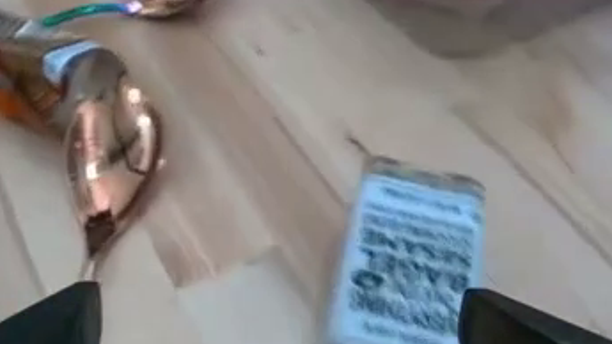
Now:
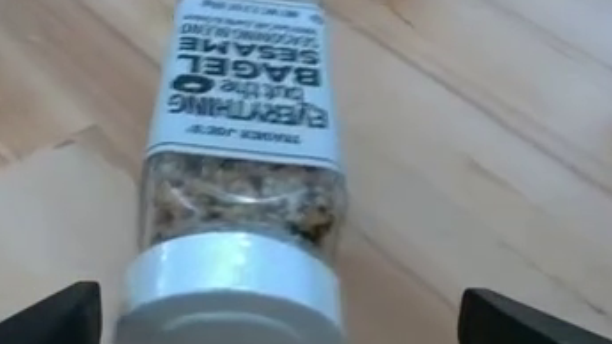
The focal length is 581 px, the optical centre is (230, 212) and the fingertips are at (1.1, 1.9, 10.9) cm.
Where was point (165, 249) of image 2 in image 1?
out of view
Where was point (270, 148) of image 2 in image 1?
out of view
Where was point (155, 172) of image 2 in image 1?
out of view
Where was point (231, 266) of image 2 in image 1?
out of view
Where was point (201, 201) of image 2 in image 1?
out of view
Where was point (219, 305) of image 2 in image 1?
out of view
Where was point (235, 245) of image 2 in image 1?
out of view
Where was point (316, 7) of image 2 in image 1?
[477, 202]
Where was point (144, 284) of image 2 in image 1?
out of view
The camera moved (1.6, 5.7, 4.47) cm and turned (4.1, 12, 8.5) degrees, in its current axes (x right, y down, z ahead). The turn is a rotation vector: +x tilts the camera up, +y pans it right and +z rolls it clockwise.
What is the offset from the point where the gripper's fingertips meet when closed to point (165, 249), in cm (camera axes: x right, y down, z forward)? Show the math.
Same point in image 1: out of view, so can't triangulate
Estimated depth: about 10.4 cm
Right of the camera = (x - centre x) * depth / focal length = (165 - 230) * 10.4 / 581 = -1.2 cm
Down from the camera = (y - centre y) * depth / focal length = (249 - 212) * 10.4 / 581 = 0.7 cm
From the fingertips = (right, down, depth) - fingertips = (-1.2, 0.7, 10.4) - (1.1, 1.9, 10.9) = (-2.3, -1.2, -0.5) cm
Would the fingertips close on that exact spot? maybe
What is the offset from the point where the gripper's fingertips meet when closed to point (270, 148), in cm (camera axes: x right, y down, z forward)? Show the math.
Same point in image 1: out of view, so can't triangulate
Estimated depth: about 11.7 cm
Right of the camera = (x - centre x) * depth / focal length = (270 - 230) * 11.7 / 581 = 0.8 cm
Down from the camera = (y - centre y) * depth / focal length = (148 - 212) * 11.7 / 581 = -1.3 cm
From the fingertips = (right, down, depth) - fingertips = (0.8, -1.3, 11.7) - (1.1, 1.9, 10.9) = (-0.3, -3.2, 0.8) cm
Would the fingertips close on that exact spot? no
